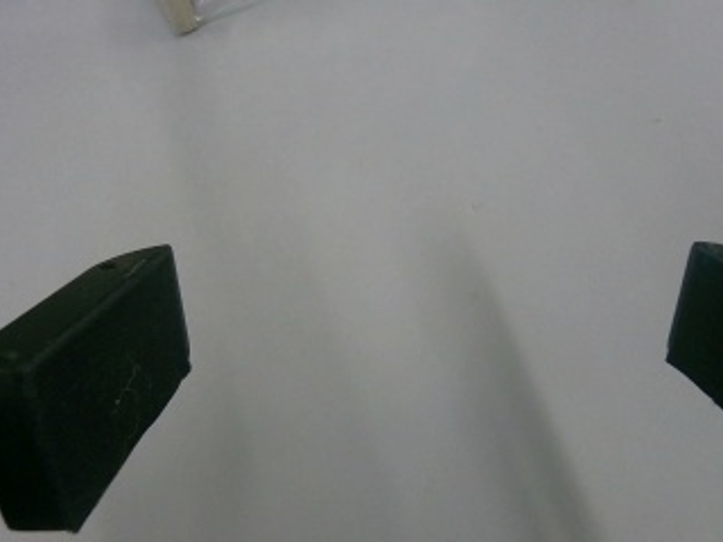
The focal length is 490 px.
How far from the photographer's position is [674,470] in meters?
0.149

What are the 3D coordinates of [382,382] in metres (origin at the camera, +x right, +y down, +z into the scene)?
(0.008, 0.039, 0.169)

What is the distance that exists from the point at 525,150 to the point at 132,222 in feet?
0.521

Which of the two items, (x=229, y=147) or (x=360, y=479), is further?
(x=229, y=147)

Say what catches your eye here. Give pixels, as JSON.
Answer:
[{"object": "bag", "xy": [179, 14]}]

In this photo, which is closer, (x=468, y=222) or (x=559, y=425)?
(x=559, y=425)

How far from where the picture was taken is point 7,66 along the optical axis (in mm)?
236

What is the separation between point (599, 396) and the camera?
0.158 m

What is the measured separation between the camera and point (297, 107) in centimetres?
20.9

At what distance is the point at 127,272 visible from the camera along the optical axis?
0.080m

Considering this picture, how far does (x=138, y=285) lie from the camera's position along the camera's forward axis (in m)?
0.078

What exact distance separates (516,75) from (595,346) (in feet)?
0.376

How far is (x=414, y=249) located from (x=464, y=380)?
0.051 m

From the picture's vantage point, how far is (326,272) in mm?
185

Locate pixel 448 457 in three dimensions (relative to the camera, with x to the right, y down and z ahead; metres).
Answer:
(0.029, 0.061, 0.159)

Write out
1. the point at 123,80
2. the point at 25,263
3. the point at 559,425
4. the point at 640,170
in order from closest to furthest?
1. the point at 559,425
2. the point at 640,170
3. the point at 25,263
4. the point at 123,80

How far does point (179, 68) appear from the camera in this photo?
0.223 metres

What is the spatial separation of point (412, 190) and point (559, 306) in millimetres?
69
